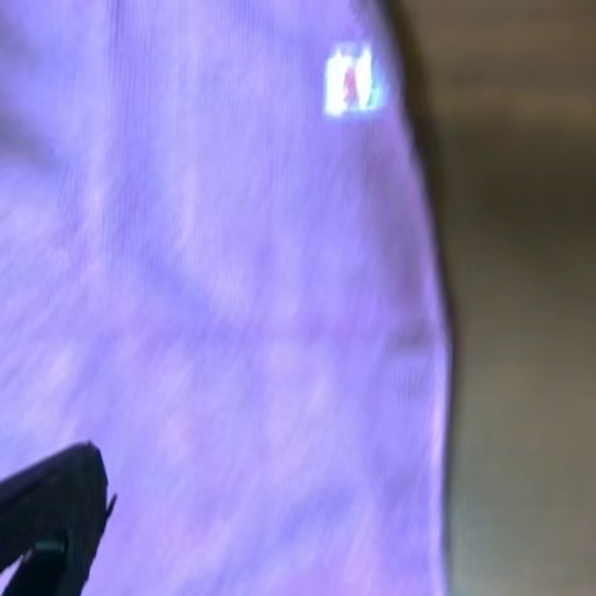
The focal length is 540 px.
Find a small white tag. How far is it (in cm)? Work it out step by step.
Position in the image: (353, 80)
Opposite edges: (354, 42), (354, 113)
Size in the image = 113 - 42 = 71 px
Actual size ≈ 2.9 cm
Depth = focal length * actual size / size in the image = 540 * 2.9 / 71 = 22.1 cm
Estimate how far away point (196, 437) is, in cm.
21.0
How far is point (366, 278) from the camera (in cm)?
20.9
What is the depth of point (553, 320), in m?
0.201
